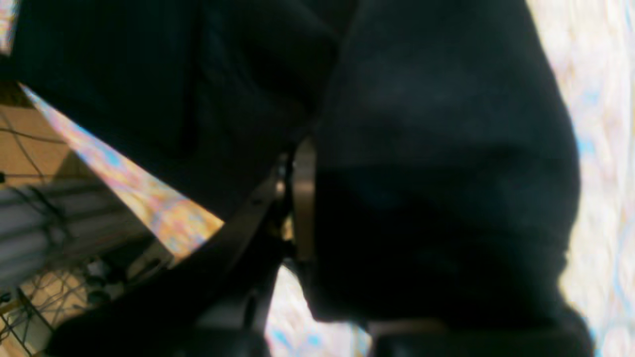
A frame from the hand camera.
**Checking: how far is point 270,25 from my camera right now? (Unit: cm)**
I'd estimate 18.3cm.

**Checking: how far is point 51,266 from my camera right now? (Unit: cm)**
Approximately 24.7cm.

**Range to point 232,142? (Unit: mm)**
198mm.

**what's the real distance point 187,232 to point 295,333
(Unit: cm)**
The distance is about 12.5cm.

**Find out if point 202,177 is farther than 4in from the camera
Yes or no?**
Yes.

